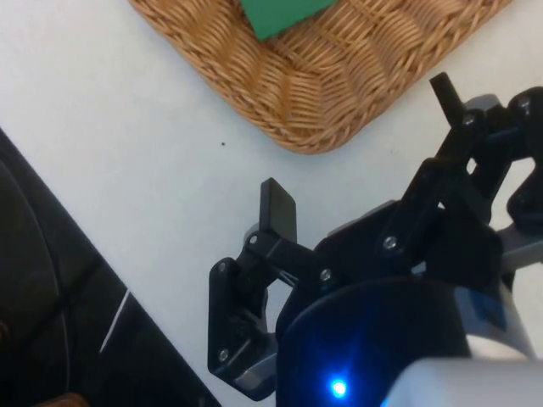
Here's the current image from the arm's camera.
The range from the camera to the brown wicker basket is 36.0 centimeters.
